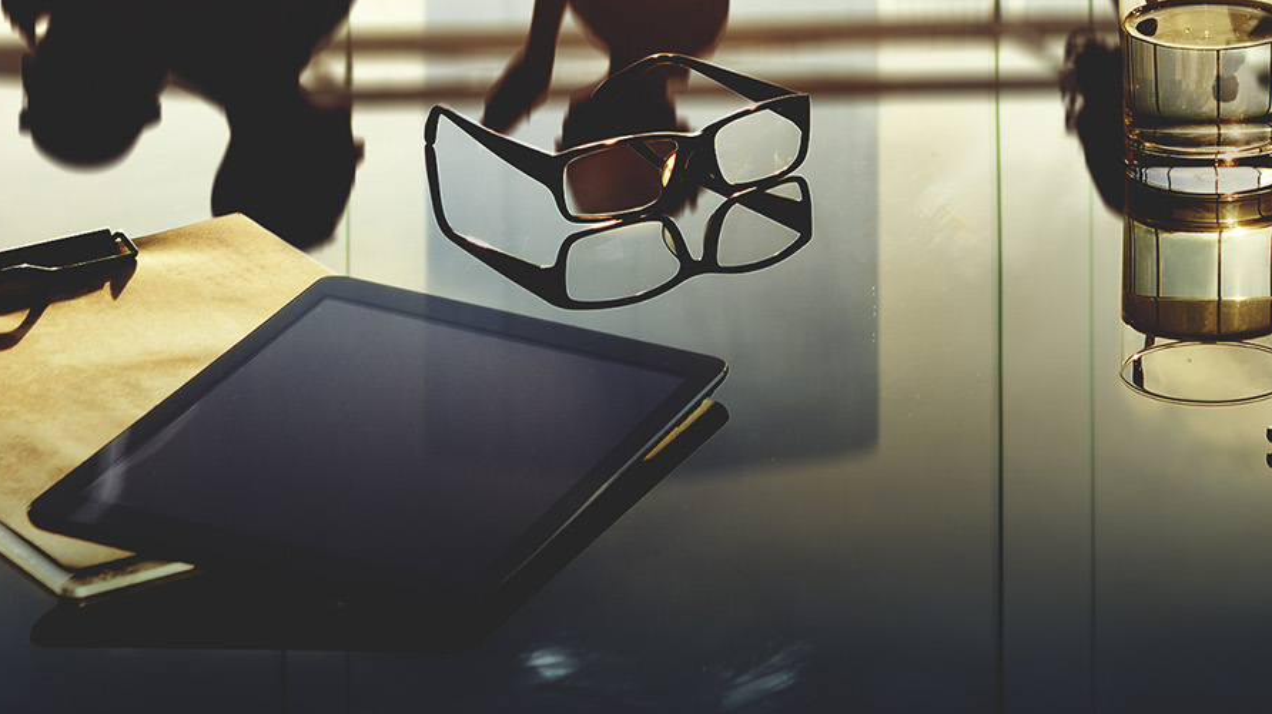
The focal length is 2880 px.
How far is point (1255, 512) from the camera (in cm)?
86.7
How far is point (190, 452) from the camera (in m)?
0.873
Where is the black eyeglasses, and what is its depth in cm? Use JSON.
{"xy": [660, 154], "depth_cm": 116.0}
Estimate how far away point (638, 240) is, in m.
1.110
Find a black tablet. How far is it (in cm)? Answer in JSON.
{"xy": [387, 443], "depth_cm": 87.7}
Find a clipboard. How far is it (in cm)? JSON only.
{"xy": [26, 386], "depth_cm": 92.8}
